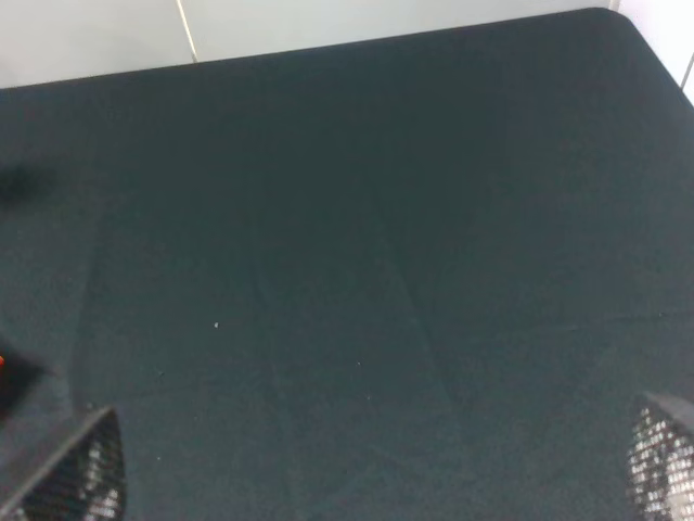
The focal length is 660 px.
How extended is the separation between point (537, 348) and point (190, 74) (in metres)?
0.44

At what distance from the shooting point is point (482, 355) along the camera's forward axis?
1.409ft

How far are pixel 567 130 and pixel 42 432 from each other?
46.0cm

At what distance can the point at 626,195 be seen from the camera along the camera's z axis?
0.51 meters

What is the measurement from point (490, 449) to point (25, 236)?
1.277ft

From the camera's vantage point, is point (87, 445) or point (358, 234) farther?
point (358, 234)

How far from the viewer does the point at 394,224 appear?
1.675 feet

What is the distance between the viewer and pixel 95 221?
534mm

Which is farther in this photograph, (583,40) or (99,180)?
(583,40)

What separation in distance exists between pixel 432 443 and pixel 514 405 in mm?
57

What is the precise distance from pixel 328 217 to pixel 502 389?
0.631 feet

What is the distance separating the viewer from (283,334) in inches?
17.76

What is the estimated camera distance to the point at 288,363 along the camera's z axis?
1.431 ft

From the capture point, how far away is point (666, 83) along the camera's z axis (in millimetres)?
597

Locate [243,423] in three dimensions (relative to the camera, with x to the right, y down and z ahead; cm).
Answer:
(-6.5, 10.0, 41.0)

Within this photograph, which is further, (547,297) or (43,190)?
(43,190)

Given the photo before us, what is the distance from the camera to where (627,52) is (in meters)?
0.63

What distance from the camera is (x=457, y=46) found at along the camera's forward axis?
2.168 ft

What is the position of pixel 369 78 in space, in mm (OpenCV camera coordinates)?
(19, -175, 636)

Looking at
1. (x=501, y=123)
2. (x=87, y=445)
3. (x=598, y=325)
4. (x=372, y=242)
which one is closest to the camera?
(x=87, y=445)

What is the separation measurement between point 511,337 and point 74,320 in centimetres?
30.3

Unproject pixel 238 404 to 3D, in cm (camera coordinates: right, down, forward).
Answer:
(-7.0, 9.0, 41.9)

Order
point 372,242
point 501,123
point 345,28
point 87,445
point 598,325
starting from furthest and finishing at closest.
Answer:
1. point 345,28
2. point 501,123
3. point 372,242
4. point 598,325
5. point 87,445
